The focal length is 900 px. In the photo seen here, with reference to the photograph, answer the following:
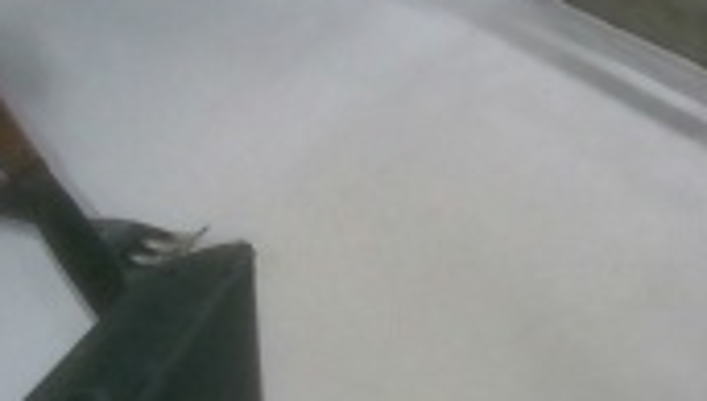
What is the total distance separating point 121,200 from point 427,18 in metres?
0.123

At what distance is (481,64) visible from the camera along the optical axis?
0.298m

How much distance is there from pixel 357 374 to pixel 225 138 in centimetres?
11.5

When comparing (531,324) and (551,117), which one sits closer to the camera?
(531,324)

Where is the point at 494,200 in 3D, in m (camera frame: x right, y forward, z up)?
(0.041, 0.255, 0.000)

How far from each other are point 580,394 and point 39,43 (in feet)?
0.940

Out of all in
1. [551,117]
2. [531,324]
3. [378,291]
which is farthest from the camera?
[551,117]

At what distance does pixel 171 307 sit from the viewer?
0.281 feet

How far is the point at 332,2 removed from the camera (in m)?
0.351

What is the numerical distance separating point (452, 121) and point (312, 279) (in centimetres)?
6.9

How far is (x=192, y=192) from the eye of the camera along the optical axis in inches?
11.80

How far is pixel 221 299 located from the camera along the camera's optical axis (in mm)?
87

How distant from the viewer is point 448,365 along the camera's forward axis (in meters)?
0.222

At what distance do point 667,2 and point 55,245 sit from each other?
0.203 metres

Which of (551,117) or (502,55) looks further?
(502,55)

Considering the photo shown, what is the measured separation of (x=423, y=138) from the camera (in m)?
0.283

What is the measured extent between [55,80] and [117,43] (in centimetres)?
2.8

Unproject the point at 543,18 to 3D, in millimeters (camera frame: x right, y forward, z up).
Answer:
(66, 305, 62)

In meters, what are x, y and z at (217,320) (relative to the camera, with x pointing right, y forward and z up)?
(-0.012, 0.086, -0.011)

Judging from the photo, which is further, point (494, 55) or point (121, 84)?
point (121, 84)

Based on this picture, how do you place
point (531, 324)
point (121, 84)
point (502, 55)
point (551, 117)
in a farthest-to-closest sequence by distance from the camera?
point (121, 84), point (502, 55), point (551, 117), point (531, 324)

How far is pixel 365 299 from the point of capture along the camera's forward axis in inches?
9.67

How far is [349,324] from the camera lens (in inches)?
9.51
